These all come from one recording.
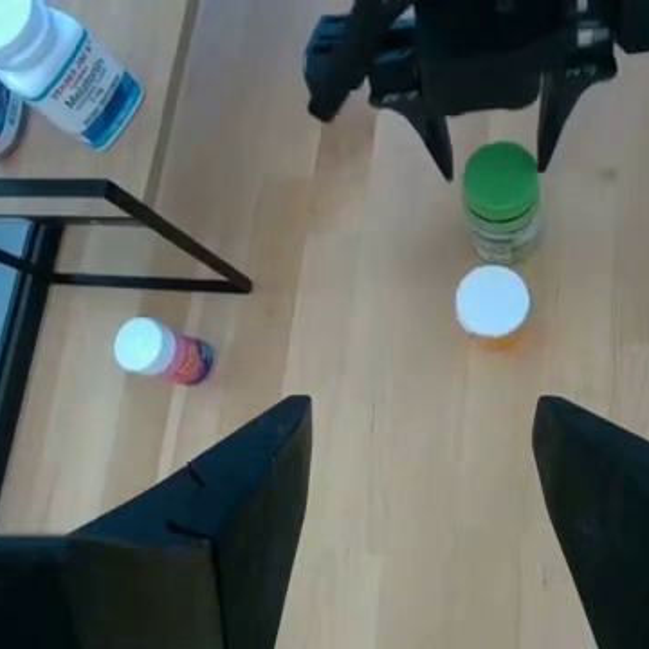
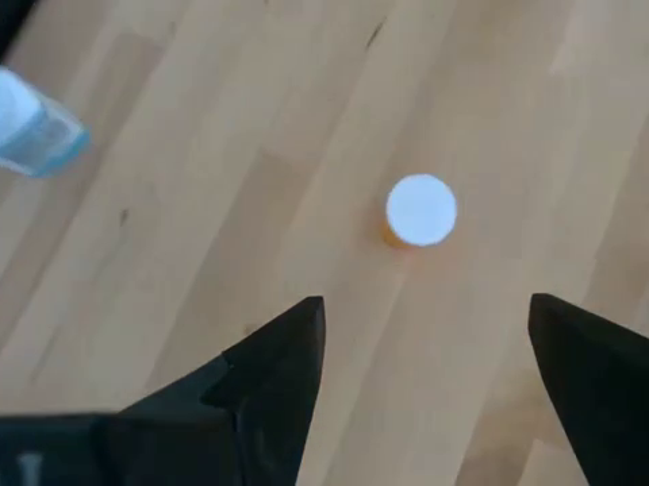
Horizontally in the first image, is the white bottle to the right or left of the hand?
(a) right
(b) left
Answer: b
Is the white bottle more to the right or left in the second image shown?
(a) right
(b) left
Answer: b
